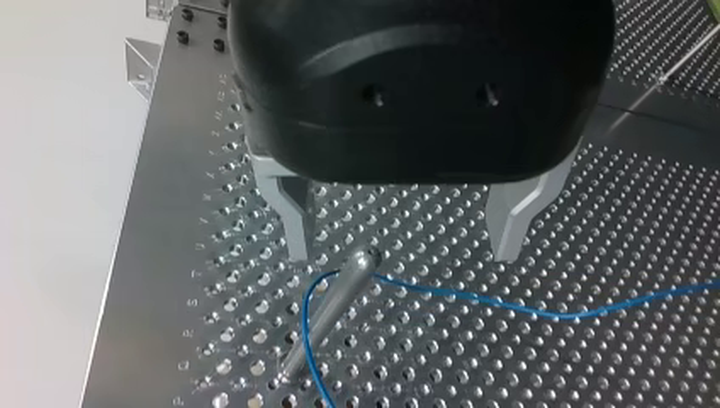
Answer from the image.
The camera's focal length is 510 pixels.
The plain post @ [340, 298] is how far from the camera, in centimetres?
22.2 centimetres
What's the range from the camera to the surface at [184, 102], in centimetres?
40.4 centimetres
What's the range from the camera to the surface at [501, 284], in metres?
0.412 metres
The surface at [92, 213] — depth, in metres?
0.339 metres
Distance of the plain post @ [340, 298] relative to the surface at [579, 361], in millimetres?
260 millimetres
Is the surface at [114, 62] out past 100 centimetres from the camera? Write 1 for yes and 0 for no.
0
